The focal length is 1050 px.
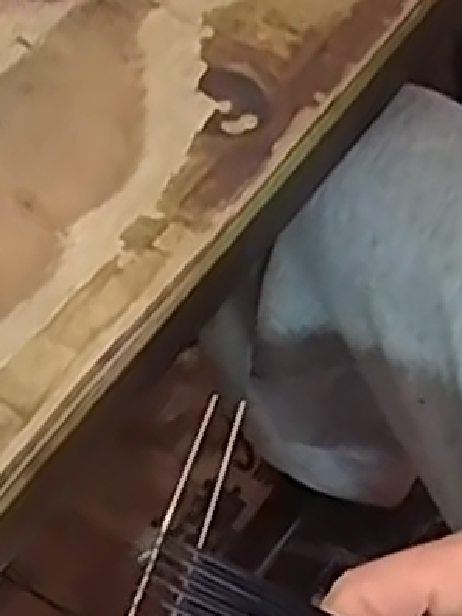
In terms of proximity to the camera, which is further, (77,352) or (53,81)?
(53,81)

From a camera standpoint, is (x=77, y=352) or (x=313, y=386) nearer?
(x=77, y=352)

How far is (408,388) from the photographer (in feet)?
1.522

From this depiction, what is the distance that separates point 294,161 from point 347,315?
100 mm

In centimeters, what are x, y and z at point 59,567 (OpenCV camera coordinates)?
(-18.5, 28.0, 112.6)

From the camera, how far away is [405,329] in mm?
457

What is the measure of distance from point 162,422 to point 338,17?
27.43 inches

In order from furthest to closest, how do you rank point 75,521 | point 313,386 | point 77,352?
1. point 75,521
2. point 313,386
3. point 77,352

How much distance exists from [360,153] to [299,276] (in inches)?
2.82

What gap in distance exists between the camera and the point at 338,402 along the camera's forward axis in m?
0.542

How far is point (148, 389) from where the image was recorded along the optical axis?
1.064 m

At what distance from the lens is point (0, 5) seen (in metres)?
0.441

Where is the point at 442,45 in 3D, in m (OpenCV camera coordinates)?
(0.144, -0.177, 0.721)

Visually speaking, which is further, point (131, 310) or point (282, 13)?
point (282, 13)

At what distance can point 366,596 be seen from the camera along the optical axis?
29.5cm

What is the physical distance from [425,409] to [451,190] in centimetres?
9.8

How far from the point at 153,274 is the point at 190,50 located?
10.0cm

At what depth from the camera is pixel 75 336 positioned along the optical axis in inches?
14.85

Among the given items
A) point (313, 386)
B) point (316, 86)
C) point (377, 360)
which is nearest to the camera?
point (316, 86)

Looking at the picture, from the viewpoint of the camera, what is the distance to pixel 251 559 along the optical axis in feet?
3.484

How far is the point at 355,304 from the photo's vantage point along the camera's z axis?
0.474 m

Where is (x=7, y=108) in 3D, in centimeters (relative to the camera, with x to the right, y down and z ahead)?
(-8.7, -7.7, 42.3)

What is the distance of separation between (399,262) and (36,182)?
0.153m
